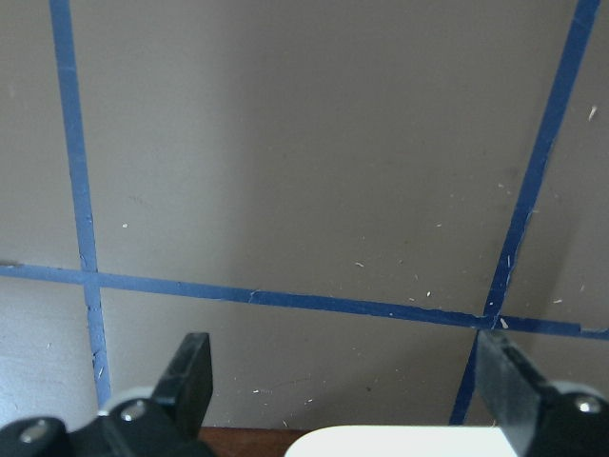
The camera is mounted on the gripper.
**Question:** What is the depth value of the spot at pixel (419, 239)? Roughly is fine.
**Answer:** 25cm

**Question:** please estimate depth for the spot at pixel (75, 238)
Roughly is fine.
**Answer:** 26cm

**Question:** From the camera's viewpoint, is the spot at pixel (383, 104) closer in than the spot at pixel (156, 387)?
**Answer:** no

**Question:** Do you think the spot at pixel (412, 433) or the spot at pixel (328, 149) is closer to the camera?
**Answer:** the spot at pixel (412, 433)

**Question:** What's the length of the vector from the spot at pixel (429, 272) to the spot at pixel (75, 238)? Roughly is fine.
**Answer:** 21cm

**Question:** How far into the scene is the spot at pixel (429, 272), counting from the camera? Roughly is fine.
**Answer:** 25cm

**Question:** So how far is the spot at pixel (412, 433) from the spot at pixel (419, 239)? Roughly is fine.
**Answer:** 10cm

